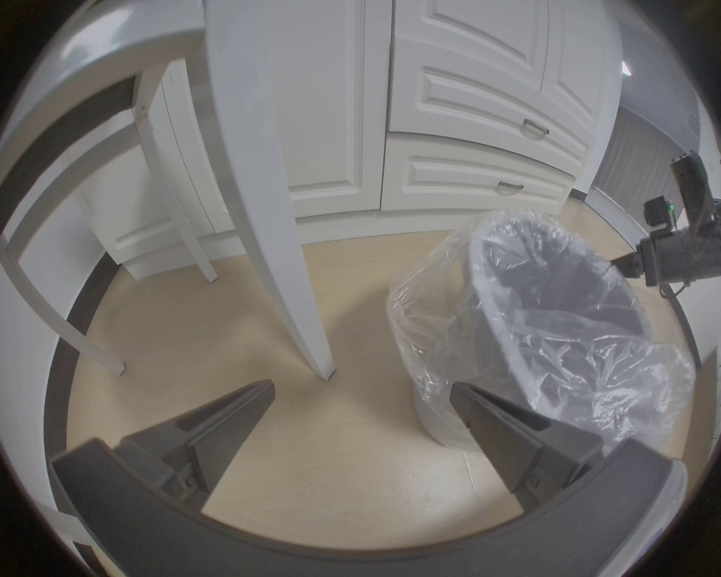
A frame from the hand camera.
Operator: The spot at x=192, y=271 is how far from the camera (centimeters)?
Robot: 43.3
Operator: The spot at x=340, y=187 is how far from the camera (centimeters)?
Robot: 39.1
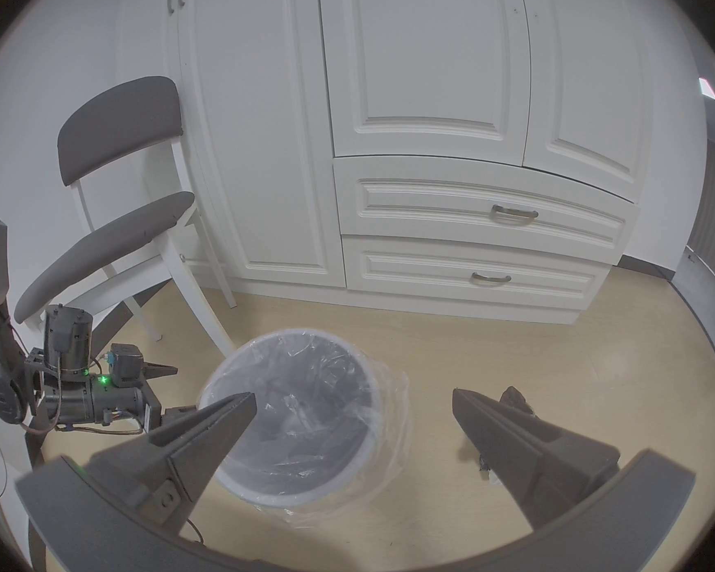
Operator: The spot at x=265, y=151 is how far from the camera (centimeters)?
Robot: 42.7
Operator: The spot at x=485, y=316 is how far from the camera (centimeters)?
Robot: 60.4
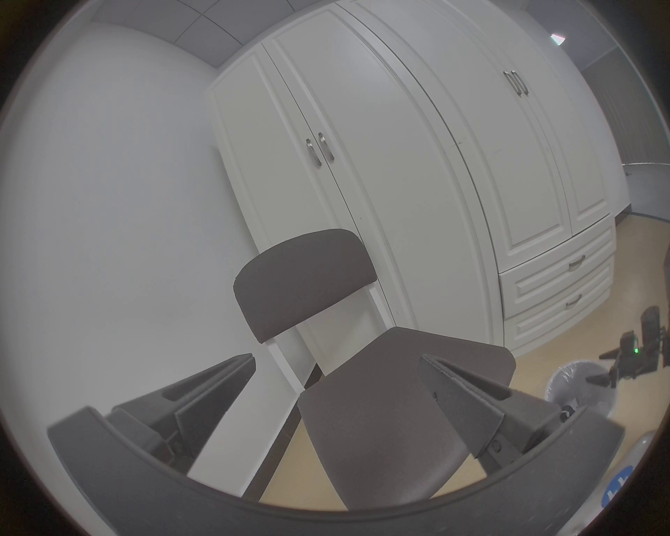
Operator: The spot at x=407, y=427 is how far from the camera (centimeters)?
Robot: 21.8
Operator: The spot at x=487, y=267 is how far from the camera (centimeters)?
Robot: 48.5
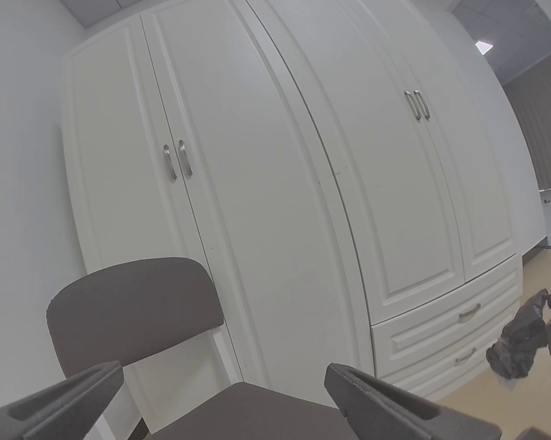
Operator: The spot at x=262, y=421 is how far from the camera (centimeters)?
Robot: 31.7
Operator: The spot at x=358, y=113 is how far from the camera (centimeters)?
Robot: 66.5
